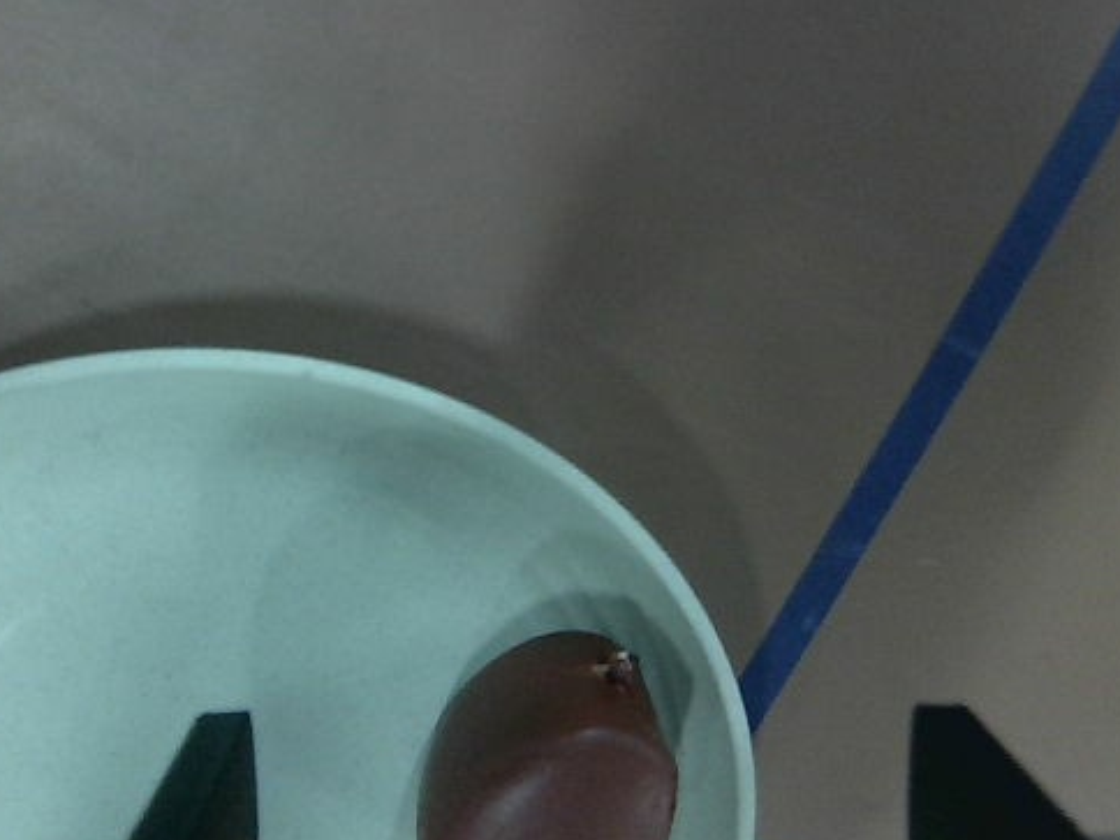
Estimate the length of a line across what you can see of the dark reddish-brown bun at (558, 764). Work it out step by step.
Real size: about 4.6 cm
Endpoints: (426, 764), (676, 764)
Size in the image = 676 - 426 = 250 px
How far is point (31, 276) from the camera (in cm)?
17.9
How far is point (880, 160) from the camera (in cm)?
19.5
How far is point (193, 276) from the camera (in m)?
0.182
